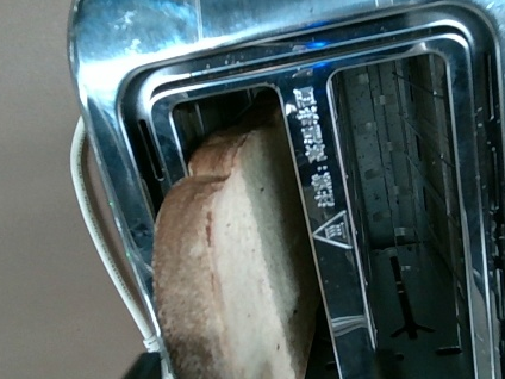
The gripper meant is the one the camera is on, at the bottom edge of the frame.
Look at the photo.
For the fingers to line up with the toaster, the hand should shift 1.4 inches to the right.
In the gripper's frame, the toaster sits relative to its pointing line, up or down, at 4.5 inches up.
